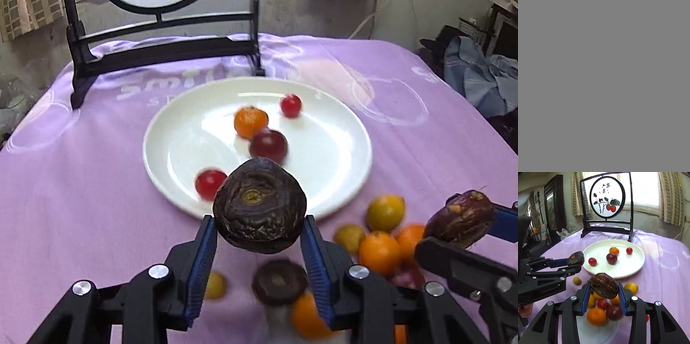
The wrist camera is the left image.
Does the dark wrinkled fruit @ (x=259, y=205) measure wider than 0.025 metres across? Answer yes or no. yes
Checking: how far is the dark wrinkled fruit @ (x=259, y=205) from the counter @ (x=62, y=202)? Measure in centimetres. about 25.6 centimetres
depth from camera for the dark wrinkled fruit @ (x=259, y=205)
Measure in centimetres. about 11.4 centimetres
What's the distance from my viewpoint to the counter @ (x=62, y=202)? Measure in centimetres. about 23.5 centimetres
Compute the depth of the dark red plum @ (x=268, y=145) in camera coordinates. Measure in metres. about 0.260 metres
